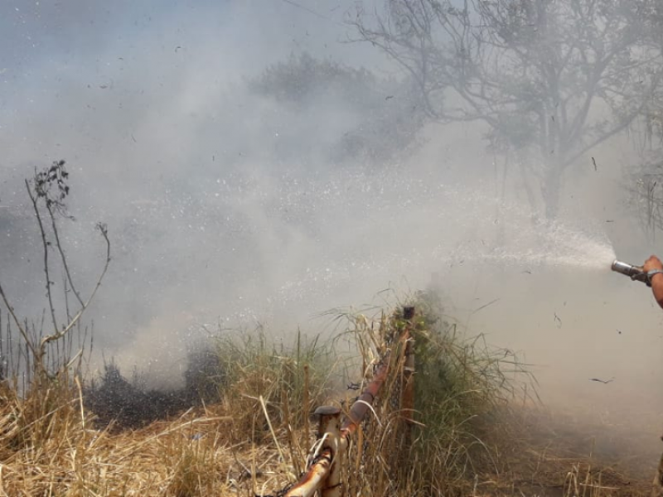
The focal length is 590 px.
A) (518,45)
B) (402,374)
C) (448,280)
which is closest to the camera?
(402,374)

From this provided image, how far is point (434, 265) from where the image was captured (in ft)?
23.7

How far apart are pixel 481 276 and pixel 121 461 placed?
5.29 metres

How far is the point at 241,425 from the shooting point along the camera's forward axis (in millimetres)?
3898

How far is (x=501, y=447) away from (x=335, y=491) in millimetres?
2462

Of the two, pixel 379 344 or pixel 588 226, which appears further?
pixel 588 226

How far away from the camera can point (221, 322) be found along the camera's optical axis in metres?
6.54

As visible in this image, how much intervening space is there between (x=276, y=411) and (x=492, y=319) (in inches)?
157

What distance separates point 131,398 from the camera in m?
5.23

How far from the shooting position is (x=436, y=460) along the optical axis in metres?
3.11

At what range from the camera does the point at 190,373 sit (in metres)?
5.53

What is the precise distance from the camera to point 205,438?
318 cm

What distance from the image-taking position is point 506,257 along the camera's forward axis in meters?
7.91

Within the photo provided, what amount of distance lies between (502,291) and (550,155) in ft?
15.7

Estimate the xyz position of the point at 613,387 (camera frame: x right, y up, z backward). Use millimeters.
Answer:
(2906, -1429, -6043)

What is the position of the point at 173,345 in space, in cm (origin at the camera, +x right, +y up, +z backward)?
(-166, -102, -618)

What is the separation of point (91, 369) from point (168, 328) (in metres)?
0.91

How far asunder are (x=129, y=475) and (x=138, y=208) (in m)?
5.74

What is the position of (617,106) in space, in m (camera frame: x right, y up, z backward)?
(5.13, 2.55, -10.55)

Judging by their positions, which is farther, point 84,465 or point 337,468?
point 84,465

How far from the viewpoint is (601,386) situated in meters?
6.02

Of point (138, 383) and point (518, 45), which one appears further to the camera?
point (518, 45)

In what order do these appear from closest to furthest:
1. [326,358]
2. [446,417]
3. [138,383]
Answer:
[446,417], [326,358], [138,383]
